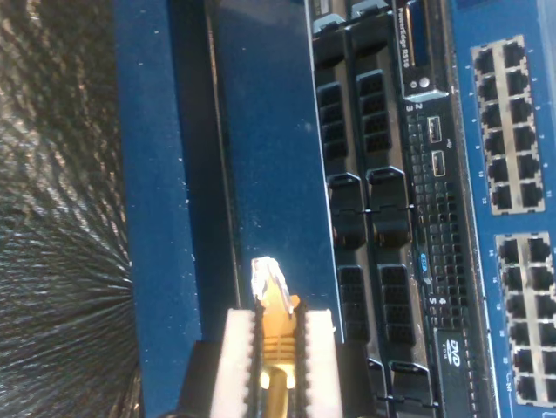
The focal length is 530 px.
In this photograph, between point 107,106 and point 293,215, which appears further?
point 293,215

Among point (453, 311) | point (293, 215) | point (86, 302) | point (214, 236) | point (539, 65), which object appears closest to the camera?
point (539, 65)

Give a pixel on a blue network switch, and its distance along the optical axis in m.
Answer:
(513, 218), 0.270 m

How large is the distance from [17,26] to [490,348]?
0.297m

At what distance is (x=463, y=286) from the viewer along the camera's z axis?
10.95 inches

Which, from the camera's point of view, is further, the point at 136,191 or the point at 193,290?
the point at 193,290

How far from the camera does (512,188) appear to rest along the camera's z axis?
0.886 ft

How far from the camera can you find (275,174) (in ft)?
1.223

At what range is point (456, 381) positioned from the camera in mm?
283

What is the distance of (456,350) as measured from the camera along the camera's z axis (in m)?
0.282

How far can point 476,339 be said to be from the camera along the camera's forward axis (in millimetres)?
276

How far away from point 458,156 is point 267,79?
15.5 centimetres

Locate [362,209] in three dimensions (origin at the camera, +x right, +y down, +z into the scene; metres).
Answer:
(0.050, 0.001, 0.314)

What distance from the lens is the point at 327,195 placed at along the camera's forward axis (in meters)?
0.331

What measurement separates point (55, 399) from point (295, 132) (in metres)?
0.213

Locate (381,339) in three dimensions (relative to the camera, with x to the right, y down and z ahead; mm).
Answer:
(60, 75, 307)

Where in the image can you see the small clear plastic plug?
[264,277]

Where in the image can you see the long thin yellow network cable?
(276,348)

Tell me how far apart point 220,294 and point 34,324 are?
5.98 inches

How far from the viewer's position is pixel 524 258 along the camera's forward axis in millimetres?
268
